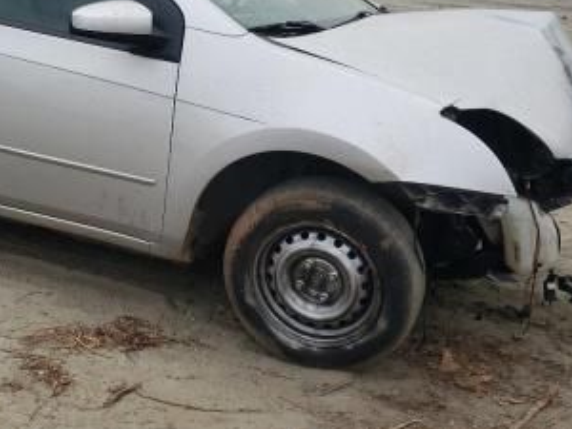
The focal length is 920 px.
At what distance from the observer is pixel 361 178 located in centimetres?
345

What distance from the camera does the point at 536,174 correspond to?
11.6ft

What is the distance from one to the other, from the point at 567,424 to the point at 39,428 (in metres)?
1.83

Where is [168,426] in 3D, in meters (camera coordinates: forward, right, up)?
(3.16, -0.40, -0.71)

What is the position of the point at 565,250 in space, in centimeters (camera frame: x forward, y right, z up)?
(510, 144, -18)

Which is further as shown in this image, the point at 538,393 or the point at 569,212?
the point at 569,212

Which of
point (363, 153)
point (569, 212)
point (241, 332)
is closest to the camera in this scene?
point (363, 153)

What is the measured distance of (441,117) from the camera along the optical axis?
3284mm

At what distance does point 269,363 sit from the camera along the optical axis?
365 centimetres

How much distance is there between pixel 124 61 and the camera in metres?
3.53

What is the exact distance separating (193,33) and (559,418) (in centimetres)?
191

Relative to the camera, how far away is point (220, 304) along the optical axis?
4.13 metres

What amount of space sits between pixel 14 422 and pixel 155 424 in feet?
1.54

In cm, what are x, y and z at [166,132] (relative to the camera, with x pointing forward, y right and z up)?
(350, -45, 31)

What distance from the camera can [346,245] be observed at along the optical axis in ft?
11.4

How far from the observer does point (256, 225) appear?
11.5 feet

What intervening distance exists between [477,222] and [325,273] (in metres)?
0.58

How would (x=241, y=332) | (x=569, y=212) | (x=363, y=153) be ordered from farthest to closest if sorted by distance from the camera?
(x=569, y=212)
(x=241, y=332)
(x=363, y=153)

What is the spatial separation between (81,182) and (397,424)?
4.94ft

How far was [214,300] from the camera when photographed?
4.16 m

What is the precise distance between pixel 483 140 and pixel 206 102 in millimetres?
1045

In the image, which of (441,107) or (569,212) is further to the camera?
(569,212)
